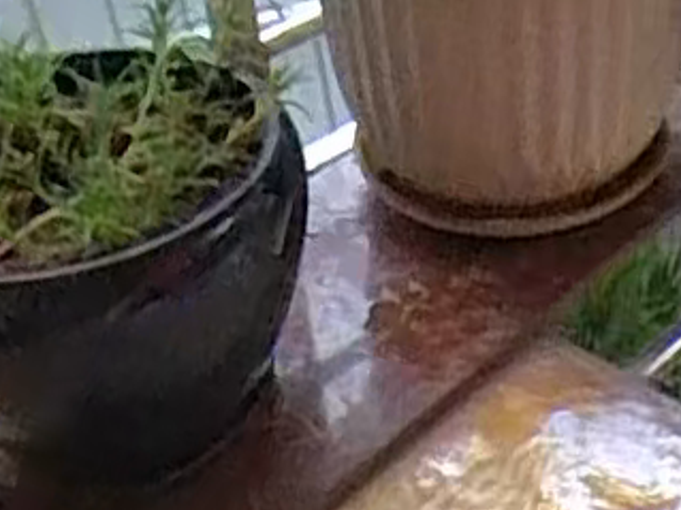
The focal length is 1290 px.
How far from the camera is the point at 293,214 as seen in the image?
0.61 m

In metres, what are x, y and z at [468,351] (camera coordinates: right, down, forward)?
(0.066, 0.050, 0.667)

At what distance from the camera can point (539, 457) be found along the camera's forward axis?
0.62 metres

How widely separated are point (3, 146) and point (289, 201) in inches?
4.94

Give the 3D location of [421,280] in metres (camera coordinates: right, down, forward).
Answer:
(0.045, 0.014, 0.713)

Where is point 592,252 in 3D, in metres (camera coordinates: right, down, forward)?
(0.144, -0.001, 0.729)

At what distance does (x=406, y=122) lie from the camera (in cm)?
72.4

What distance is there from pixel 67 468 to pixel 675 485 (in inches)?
10.85

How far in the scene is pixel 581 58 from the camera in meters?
0.70

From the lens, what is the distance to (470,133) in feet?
2.44

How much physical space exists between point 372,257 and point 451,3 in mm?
165

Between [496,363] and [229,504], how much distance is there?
6.16 inches

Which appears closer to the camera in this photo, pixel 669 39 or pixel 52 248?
pixel 52 248

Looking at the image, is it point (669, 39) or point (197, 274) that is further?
point (669, 39)

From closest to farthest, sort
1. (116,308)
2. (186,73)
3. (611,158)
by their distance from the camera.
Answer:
(116,308)
(186,73)
(611,158)

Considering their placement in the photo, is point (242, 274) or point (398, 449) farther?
point (398, 449)

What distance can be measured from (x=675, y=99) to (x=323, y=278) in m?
0.25

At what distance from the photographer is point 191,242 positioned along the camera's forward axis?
1.748ft

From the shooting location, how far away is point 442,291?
70.8 cm

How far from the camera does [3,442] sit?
57.8 centimetres

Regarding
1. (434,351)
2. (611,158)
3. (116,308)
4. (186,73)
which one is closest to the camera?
(116,308)

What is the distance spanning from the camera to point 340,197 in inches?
31.29

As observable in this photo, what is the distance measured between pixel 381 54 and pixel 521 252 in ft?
0.45
